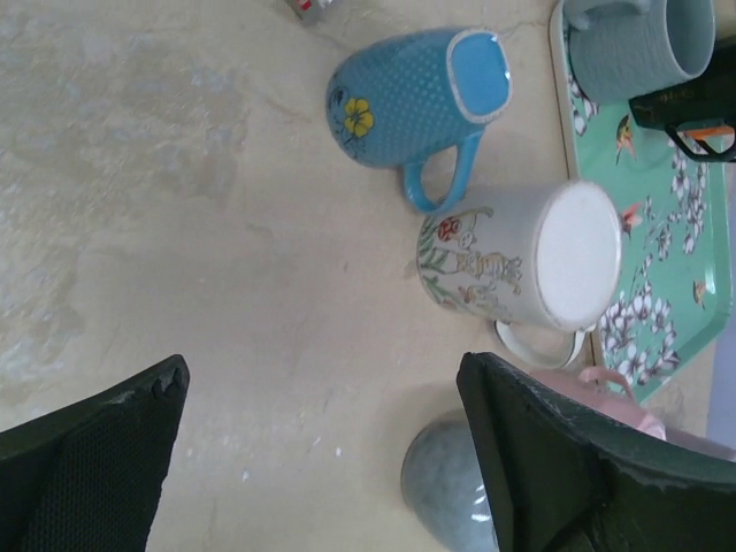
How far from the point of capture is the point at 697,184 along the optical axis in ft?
2.053

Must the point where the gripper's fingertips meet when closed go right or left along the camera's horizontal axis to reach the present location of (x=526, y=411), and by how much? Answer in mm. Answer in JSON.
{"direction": "right", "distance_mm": 45}

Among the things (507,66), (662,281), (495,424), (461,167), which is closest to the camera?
(495,424)

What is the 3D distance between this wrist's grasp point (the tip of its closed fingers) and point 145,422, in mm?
54

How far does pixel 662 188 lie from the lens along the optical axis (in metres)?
0.580

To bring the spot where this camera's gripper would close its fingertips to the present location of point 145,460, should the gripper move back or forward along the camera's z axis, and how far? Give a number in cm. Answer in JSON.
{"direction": "back", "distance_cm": 3.0}

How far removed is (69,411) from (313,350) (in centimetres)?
24.7

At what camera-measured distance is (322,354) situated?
1.145 feet

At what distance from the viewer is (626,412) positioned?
0.399m

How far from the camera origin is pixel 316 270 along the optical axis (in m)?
0.342

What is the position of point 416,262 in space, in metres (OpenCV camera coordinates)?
(0.038, -0.010, 0.390)

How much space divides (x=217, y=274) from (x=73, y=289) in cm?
7.9

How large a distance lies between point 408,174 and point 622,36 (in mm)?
242

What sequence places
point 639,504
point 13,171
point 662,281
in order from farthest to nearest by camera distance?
point 662,281
point 13,171
point 639,504

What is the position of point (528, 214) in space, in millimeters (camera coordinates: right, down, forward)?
(100, -38, 310)

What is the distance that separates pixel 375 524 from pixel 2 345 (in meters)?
0.288

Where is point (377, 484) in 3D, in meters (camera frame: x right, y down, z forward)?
(0.008, 0.164, 0.385)

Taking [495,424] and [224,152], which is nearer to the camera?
[495,424]

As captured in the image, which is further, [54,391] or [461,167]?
[461,167]

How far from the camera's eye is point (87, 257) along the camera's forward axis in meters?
0.264

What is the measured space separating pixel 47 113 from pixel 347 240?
0.628 feet

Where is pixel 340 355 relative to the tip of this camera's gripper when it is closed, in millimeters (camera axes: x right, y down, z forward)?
(-10, 32, 210)

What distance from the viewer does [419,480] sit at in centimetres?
37.2

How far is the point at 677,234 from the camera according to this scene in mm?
608

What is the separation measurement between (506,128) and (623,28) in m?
0.126

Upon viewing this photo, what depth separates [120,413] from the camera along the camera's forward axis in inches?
4.14

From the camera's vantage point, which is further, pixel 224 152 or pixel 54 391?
pixel 224 152
